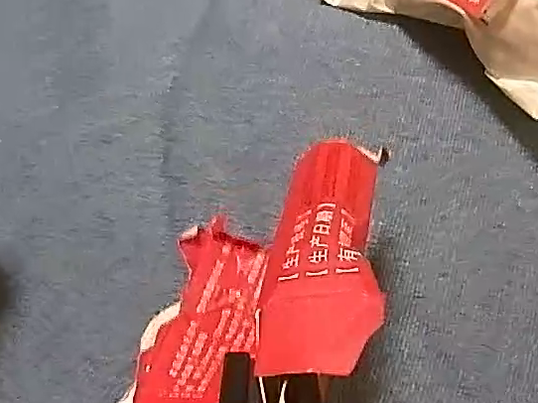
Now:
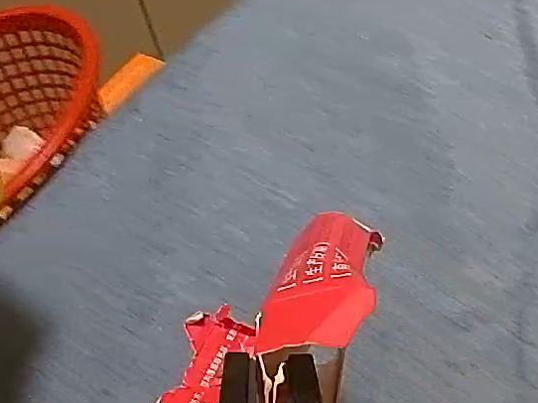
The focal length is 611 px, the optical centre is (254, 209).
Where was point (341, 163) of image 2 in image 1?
[16, 37]
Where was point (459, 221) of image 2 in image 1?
[113, 52]
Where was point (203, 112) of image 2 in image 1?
out of view
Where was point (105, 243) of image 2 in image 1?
out of view
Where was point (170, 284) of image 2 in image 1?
out of view
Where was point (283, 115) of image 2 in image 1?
out of view
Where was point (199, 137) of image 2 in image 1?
out of view
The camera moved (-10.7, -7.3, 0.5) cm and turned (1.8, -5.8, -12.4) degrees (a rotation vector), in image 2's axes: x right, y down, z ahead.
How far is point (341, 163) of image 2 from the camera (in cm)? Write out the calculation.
In image 1: (16, 37)
Lens distortion: too large to triangulate
Estimated depth ≈ 27.6 cm
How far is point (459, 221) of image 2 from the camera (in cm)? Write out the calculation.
In image 1: (113, 52)
Lens distortion: too large to triangulate
Estimated depth ≈ 25.0 cm
